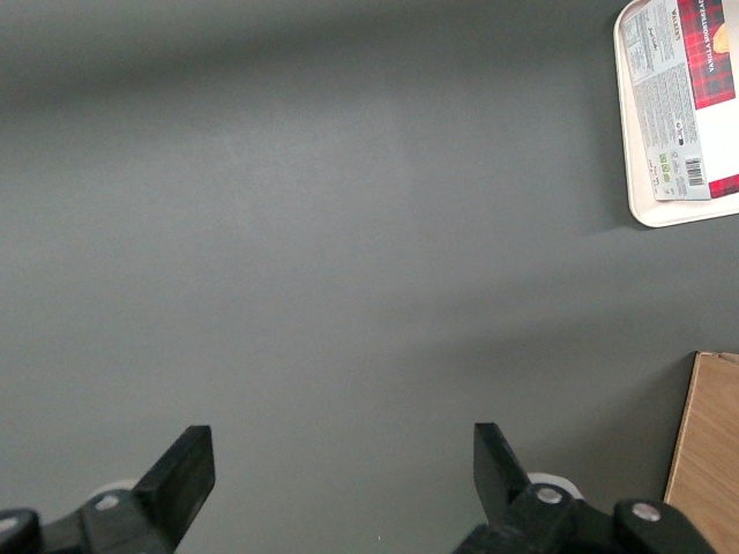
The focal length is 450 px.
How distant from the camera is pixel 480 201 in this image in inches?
21.23

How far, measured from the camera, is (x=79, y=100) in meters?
0.54

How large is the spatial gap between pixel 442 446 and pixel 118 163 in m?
0.55

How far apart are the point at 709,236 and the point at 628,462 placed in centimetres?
30.5

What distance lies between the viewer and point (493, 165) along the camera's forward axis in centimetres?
53.1

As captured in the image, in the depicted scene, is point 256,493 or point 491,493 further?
point 256,493

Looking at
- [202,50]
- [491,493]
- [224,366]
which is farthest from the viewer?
[224,366]

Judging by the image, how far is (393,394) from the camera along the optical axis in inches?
22.97

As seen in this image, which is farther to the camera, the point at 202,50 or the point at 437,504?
the point at 437,504

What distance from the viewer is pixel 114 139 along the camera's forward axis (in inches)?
21.41

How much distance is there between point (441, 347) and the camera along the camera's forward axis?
571mm

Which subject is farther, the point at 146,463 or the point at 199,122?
the point at 146,463

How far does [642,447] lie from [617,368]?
0.12 meters

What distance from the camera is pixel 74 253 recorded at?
56.7 centimetres

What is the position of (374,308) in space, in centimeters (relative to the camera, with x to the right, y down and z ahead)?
(0.2, 3.2, 56.6)

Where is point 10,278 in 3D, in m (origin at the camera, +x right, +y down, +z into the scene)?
(-0.468, -0.006, 0.576)

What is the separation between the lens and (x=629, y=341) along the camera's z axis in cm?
55.7

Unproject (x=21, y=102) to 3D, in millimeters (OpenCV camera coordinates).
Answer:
(-425, -219, 539)

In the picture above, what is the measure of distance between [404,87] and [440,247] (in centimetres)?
19.3

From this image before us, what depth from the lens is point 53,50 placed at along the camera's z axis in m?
0.53

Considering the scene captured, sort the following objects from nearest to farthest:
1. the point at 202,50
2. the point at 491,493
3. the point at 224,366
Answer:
the point at 491,493 < the point at 202,50 < the point at 224,366

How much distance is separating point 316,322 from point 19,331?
396mm

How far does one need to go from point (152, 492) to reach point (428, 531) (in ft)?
1.99
